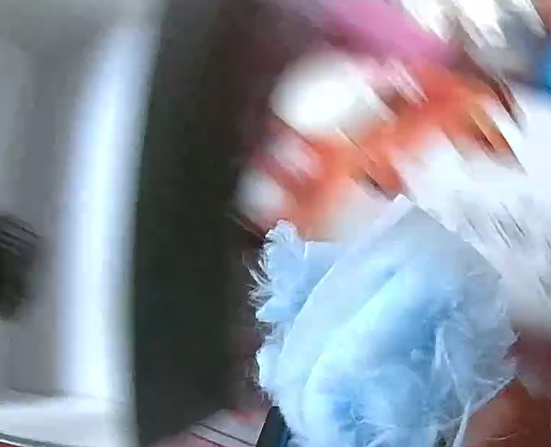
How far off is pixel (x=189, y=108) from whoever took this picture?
The camera is separated from pixel (x=189, y=108) by 21.8 cm.

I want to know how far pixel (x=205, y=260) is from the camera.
The z-distance from the camera to pixel (x=205, y=260) is 22.7 cm.

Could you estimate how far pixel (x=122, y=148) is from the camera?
Along the camera's viewing axis, pixel (x=122, y=148) is 17.4 cm out.

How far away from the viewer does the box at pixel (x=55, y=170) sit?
The box at pixel (x=55, y=170) appears at a camera distance of 31.5 cm.

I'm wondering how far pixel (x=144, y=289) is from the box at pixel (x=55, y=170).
The distance from the box at pixel (x=55, y=170) to pixel (x=144, y=289) is 19.9 cm.

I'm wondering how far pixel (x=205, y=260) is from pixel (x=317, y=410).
Pixel (x=205, y=260) lies at a distance from pixel (x=317, y=410) of about 14.6 cm.

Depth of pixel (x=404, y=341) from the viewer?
The depth of pixel (x=404, y=341) is 8.9 cm.

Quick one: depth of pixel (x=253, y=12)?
From the viewpoint of this photo, pixel (x=253, y=12) is 29.0 cm away.

